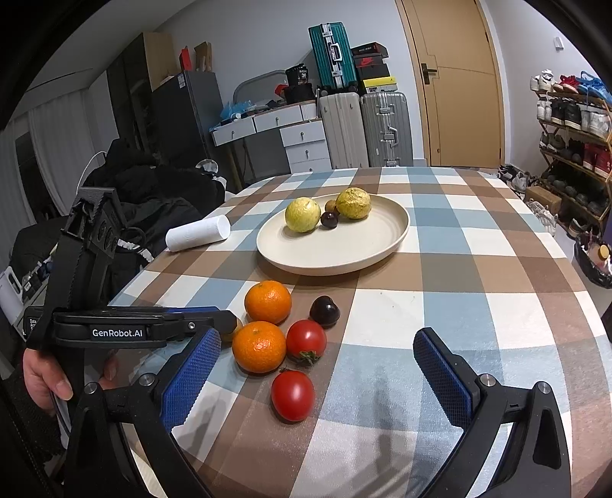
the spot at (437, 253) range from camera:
24.7 centimeters
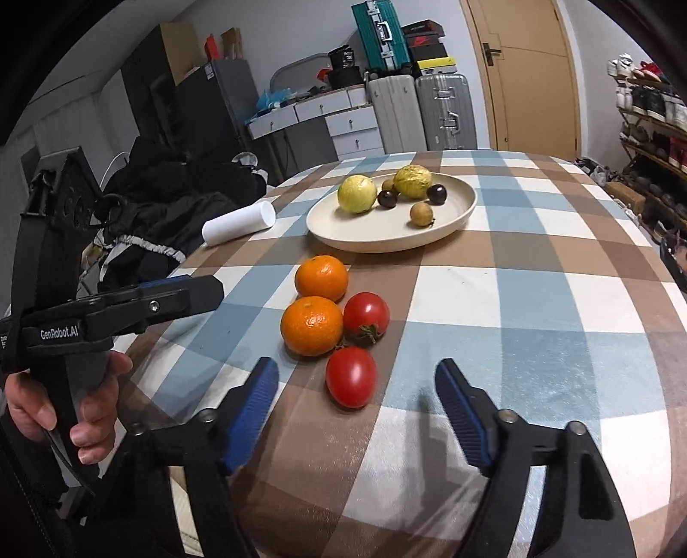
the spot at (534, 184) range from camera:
31.0 centimeters
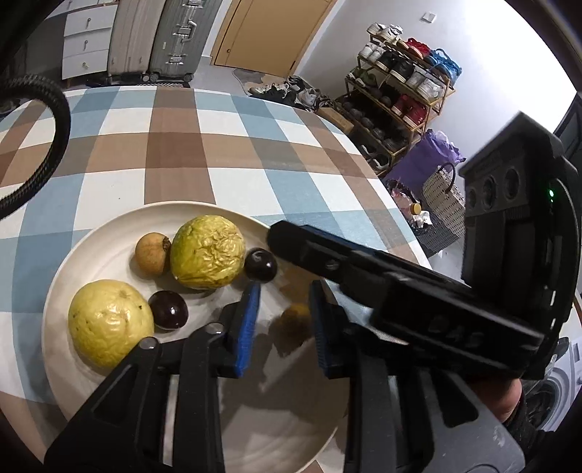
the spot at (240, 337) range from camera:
7.3 centimeters
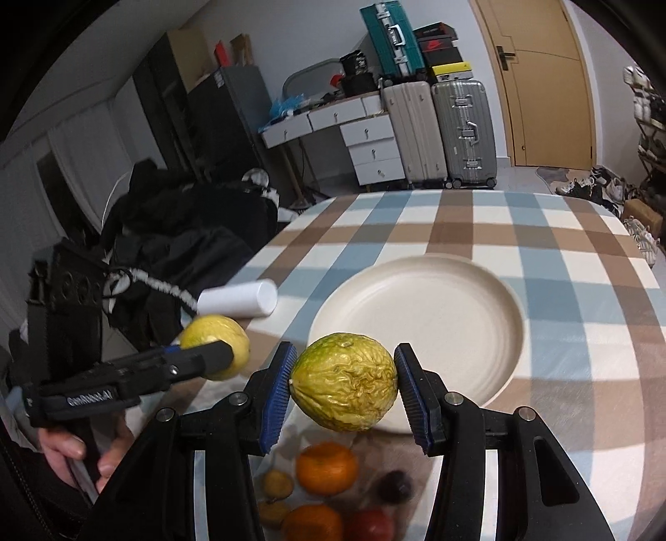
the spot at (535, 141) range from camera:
140.0 centimeters
